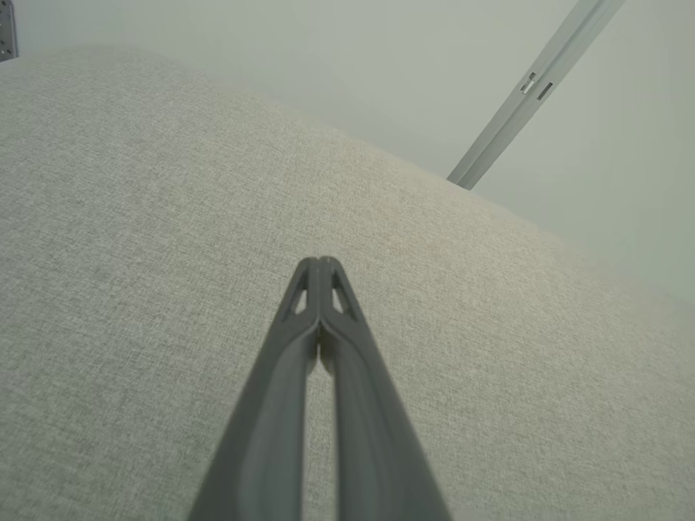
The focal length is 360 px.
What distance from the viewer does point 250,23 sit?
0.58 meters

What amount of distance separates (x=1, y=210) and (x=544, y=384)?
329 millimetres

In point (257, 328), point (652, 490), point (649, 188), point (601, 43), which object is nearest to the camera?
point (257, 328)

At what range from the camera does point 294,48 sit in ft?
2.00

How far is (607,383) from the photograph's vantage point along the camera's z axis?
0.28 metres

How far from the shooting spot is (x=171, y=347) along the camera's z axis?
0.15 m

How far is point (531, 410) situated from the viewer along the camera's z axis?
8.77 inches

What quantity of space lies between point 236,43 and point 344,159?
43.8cm

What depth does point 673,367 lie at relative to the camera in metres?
0.35

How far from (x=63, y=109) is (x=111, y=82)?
65 mm

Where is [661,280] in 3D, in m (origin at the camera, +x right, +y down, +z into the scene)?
(0.827, 0.052, 1.000)

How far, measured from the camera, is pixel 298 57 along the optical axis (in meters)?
0.62

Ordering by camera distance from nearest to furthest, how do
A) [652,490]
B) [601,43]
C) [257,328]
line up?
[257,328], [652,490], [601,43]

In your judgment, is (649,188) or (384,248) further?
(649,188)

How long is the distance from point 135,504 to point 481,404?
17.6cm

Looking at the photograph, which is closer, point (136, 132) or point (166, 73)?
point (136, 132)

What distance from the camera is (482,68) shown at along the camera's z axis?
633mm

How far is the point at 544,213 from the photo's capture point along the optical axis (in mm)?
868

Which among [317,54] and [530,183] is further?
[530,183]

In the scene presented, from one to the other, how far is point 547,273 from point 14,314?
1.288ft

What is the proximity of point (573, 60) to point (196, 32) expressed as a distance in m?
0.65

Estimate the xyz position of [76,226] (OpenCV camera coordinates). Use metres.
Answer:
(-0.139, -0.017, 0.166)

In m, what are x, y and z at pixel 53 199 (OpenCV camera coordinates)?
(-0.158, -0.033, 0.170)
